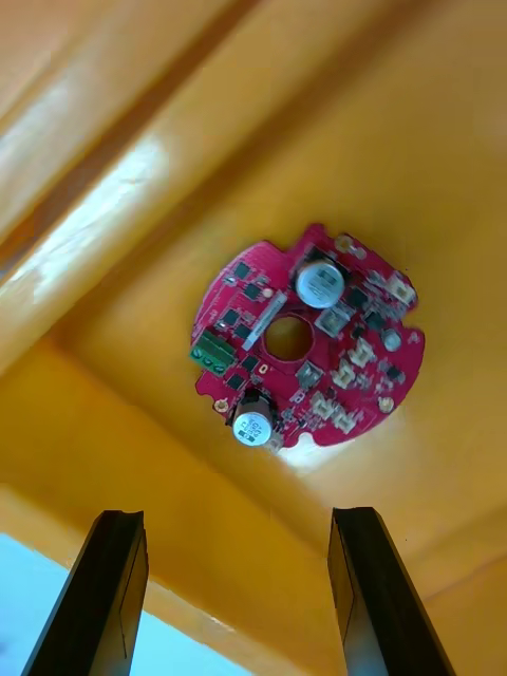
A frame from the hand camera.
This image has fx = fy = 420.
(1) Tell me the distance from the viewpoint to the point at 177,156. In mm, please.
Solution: The point at 177,156 sits about 84 mm away.
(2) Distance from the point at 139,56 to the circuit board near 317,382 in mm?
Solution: I get 128 mm.
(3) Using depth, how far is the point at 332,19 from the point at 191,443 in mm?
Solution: Estimated: 170 mm.
